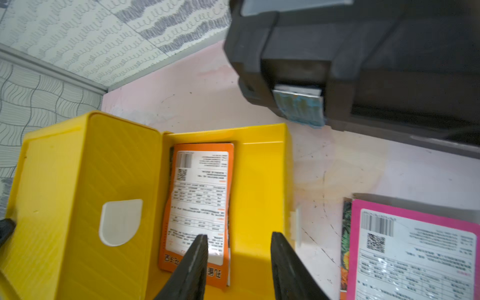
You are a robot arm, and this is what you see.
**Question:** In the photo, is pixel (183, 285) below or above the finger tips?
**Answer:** below

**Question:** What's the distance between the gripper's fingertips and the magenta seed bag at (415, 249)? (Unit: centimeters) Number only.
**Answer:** 22.3

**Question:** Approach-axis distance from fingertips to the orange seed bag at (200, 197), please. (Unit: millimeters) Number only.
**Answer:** 123

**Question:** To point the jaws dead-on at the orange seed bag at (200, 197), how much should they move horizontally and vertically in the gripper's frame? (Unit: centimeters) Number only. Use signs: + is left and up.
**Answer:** 5.5, -8.1

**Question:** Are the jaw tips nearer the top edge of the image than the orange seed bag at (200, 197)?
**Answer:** no

